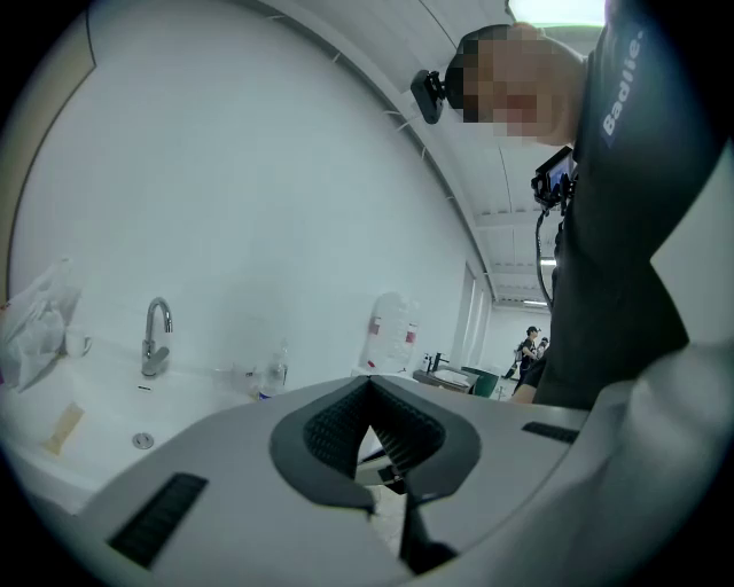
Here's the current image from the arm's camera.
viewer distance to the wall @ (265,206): 587mm
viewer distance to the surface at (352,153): 854mm
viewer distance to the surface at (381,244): 1064mm
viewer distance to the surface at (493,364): 3315mm
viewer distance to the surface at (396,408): 79mm
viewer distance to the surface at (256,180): 544mm
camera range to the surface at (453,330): 2152mm
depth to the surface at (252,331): 588mm
